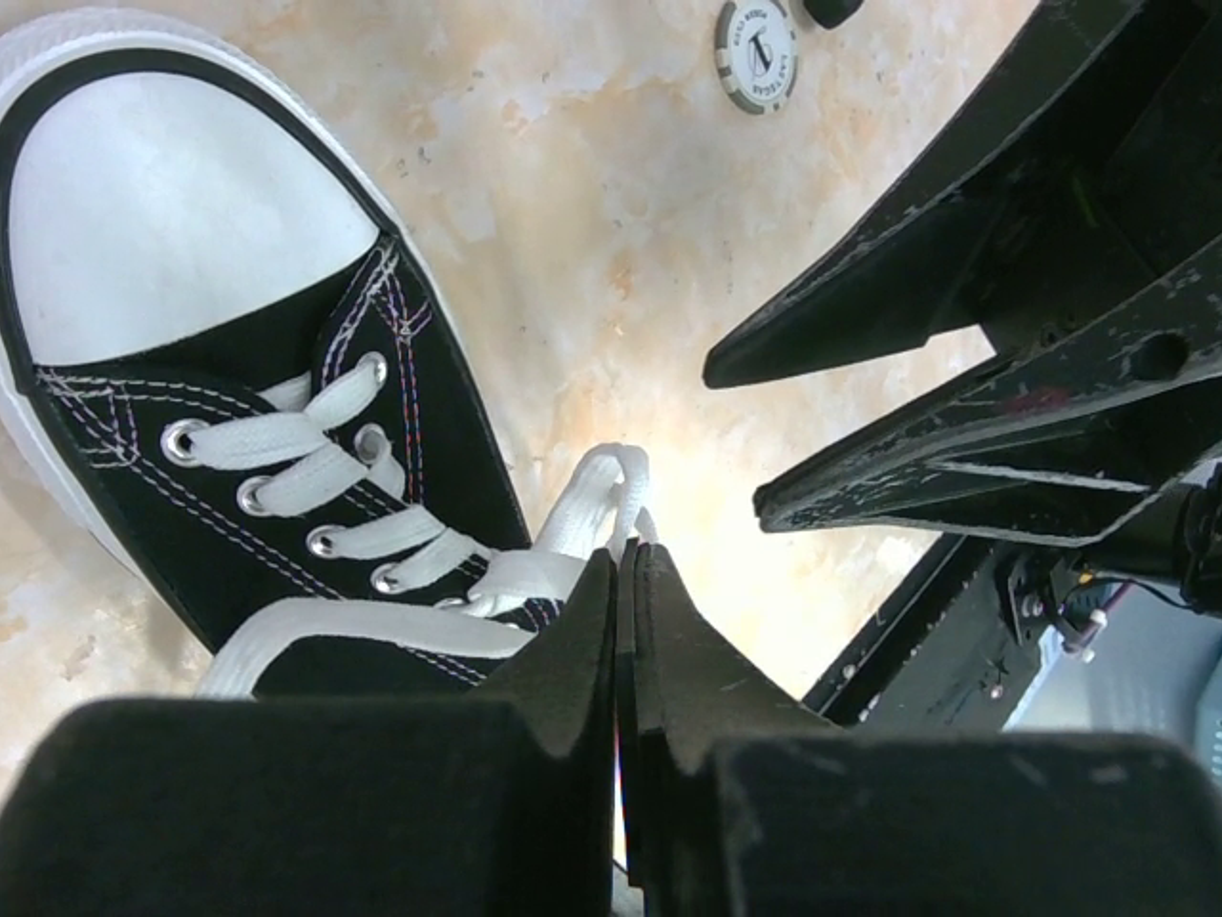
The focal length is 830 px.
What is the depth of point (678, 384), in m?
0.29
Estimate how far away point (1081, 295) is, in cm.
18.3
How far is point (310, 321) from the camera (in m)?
0.17
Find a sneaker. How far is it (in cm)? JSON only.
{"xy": [222, 362], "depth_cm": 15.4}
